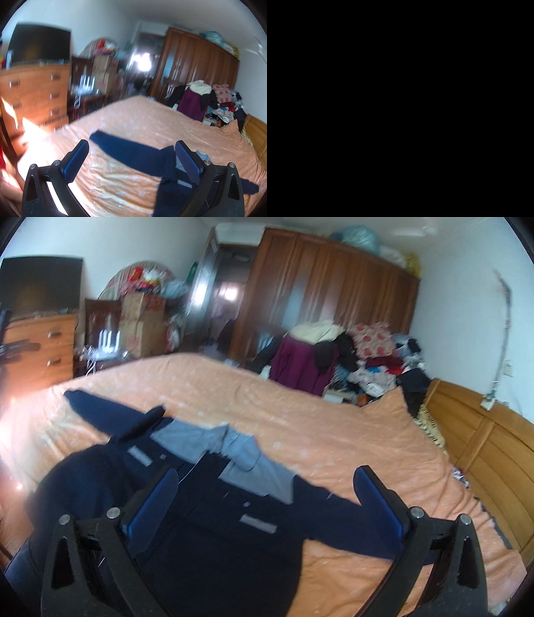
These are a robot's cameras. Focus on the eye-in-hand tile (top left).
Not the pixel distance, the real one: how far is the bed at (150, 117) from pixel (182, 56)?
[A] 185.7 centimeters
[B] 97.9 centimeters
A
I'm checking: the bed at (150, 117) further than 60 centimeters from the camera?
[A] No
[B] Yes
B
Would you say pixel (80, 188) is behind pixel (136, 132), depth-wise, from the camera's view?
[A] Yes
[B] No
B
